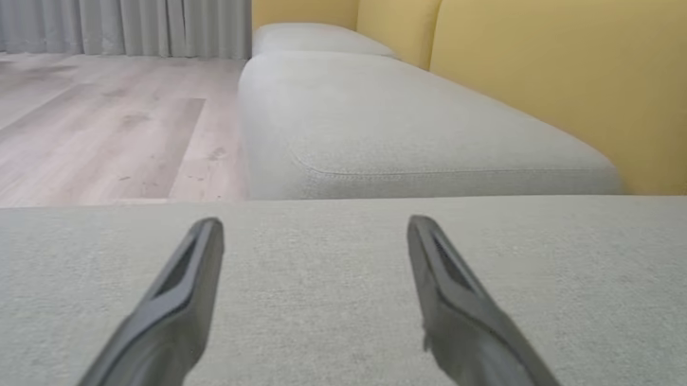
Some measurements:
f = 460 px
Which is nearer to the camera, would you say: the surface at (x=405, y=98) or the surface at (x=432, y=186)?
the surface at (x=432, y=186)

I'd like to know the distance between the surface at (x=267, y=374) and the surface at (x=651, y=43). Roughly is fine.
82cm

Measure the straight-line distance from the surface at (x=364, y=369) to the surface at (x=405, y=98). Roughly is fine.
74cm

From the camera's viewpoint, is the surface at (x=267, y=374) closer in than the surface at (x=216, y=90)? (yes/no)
yes

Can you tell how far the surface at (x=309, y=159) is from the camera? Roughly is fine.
67cm

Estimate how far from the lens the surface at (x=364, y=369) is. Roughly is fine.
24cm

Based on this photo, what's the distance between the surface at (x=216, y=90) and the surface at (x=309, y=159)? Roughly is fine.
198cm

